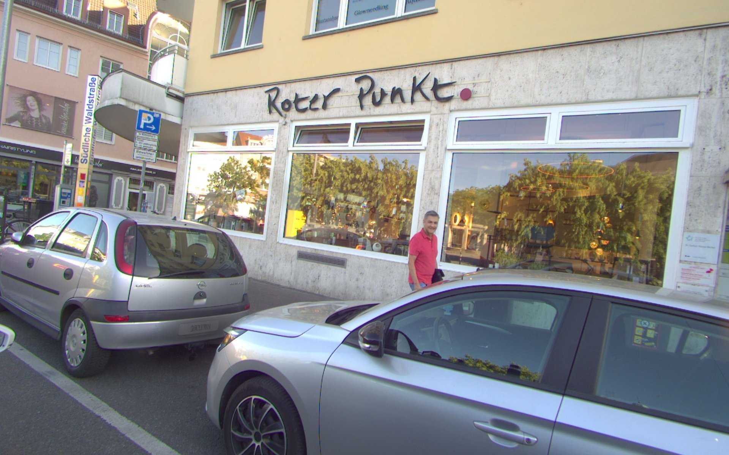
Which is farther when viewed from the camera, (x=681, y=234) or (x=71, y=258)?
(x=681, y=234)

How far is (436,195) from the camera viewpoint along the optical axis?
21.1 feet

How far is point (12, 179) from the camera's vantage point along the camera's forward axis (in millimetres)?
25439

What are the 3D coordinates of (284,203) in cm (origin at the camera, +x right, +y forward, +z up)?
(-179, 824, 73)

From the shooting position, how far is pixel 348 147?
7433mm

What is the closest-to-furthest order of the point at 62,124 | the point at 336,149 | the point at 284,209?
1. the point at 336,149
2. the point at 284,209
3. the point at 62,124

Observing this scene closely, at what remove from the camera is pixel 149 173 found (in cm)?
2504

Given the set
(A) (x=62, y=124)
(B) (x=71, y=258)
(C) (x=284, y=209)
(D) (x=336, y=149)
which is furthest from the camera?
(A) (x=62, y=124)

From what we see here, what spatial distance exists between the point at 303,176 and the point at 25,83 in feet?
74.3

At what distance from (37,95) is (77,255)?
25071 millimetres

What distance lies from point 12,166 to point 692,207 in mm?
34768

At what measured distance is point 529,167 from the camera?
9.42m

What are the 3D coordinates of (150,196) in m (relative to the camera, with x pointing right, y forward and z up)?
(-14.59, 25.33, 2.70)

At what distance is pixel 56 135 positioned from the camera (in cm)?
2199

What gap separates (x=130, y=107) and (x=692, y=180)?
11.1 metres

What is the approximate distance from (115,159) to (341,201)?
15.4 meters

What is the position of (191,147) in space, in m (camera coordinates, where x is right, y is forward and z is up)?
(-4.66, 10.01, 2.32)

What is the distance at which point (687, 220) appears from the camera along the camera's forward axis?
15.6ft

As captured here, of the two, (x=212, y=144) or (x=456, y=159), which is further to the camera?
(x=212, y=144)

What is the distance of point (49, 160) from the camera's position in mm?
21892

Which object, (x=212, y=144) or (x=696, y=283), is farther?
(x=212, y=144)

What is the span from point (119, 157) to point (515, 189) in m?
23.8

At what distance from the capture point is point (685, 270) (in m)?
4.75
